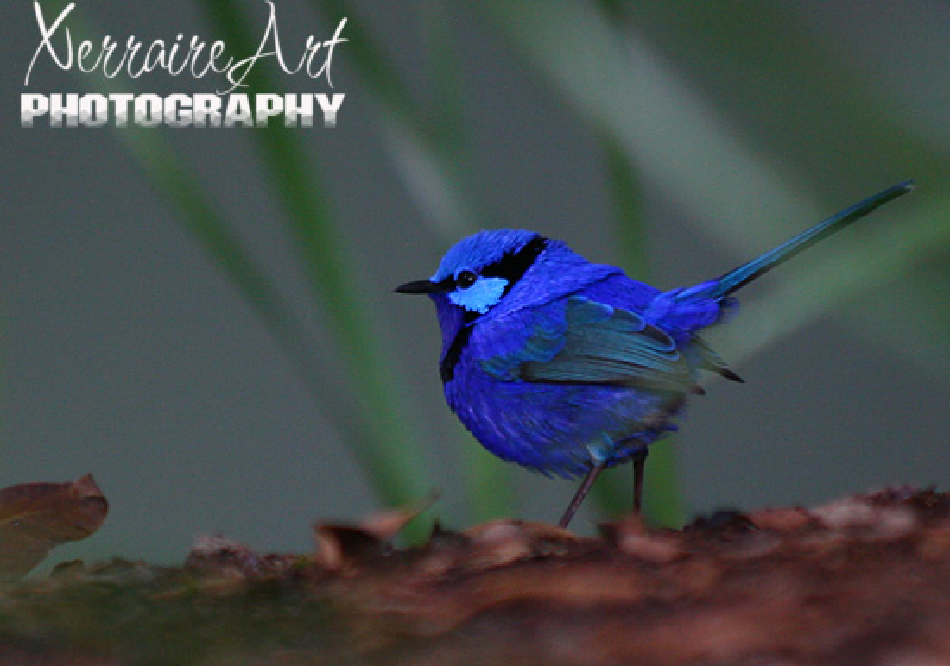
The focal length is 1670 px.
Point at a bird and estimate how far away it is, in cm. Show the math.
Position in the image: (582, 347)
Opposite edges: (443, 378), (909, 187)
Apparent size = √((909 - 443)² + (378 - 187)²) = 504 px
Real size ≈ 10.3 cm
Distance = focal length · real size / apparent size = 1670 · 10.3 / 504 = 34.1 cm
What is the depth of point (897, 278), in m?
0.352
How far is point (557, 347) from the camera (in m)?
0.340
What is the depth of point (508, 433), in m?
0.340
